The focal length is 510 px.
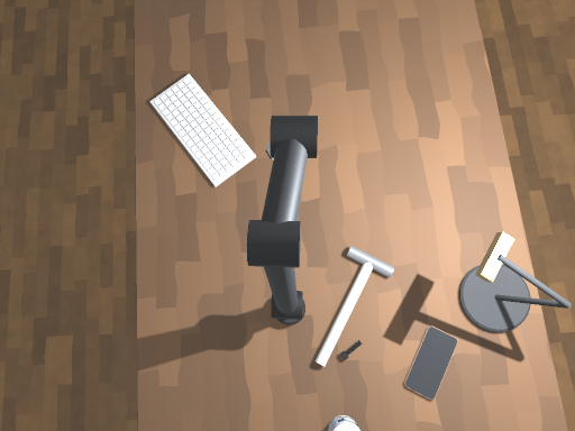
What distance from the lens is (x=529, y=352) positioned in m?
1.179

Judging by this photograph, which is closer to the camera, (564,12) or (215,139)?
(215,139)

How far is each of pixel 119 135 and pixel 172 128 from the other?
0.999 m

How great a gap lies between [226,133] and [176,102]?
161mm

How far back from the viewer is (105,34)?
7.635 ft

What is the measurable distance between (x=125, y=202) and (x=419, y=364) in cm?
142.4

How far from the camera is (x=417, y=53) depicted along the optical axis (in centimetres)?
135.6

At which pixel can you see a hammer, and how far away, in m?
(352, 299), 1.193 m

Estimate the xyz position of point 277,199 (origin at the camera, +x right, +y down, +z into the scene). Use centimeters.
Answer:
(-1.2, -2.0, 63.5)

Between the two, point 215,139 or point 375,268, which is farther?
point 215,139

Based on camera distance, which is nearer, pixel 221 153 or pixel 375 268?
pixel 375 268

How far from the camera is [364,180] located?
1.283 meters

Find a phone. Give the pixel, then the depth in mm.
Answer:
(430, 363), 1173 mm

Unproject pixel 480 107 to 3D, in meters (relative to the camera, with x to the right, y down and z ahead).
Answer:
(0.484, -0.274, 1.315)

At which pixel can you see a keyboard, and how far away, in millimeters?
(202, 130), 1314 millimeters

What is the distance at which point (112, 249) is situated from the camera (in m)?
2.093

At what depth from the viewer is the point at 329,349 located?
1171 millimetres

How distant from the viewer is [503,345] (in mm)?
1185

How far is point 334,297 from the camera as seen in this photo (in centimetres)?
122.1

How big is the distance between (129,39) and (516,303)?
1.954m
